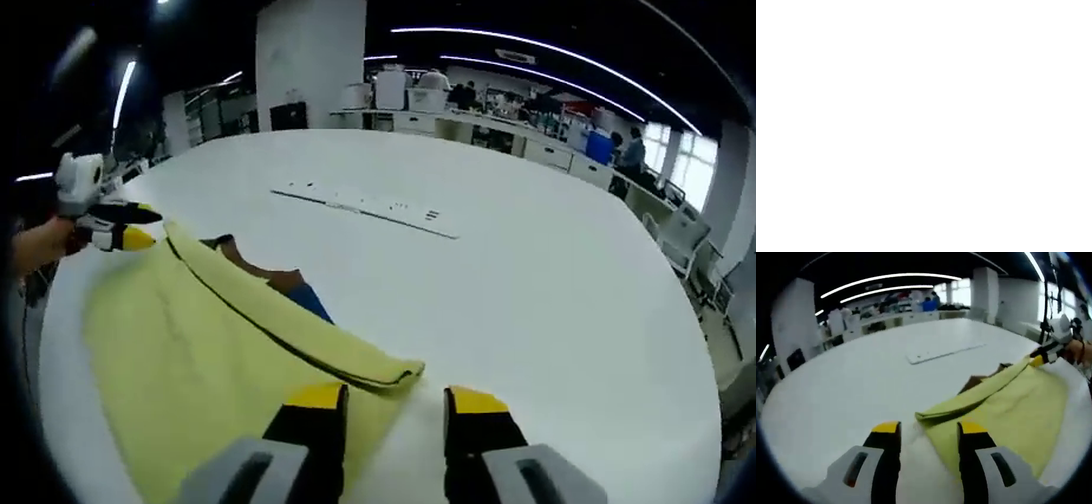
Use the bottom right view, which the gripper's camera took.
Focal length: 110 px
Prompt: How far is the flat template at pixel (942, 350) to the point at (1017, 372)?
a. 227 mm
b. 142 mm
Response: a

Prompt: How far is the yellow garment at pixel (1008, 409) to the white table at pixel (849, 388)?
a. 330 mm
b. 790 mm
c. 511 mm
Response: a

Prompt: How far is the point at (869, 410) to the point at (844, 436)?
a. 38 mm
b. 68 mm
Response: b

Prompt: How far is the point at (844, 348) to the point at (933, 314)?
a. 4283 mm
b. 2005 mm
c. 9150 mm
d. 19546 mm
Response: b

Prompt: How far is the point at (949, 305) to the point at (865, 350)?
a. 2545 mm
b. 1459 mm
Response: a

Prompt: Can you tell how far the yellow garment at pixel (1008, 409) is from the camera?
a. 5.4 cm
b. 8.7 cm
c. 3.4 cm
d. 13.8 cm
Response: d

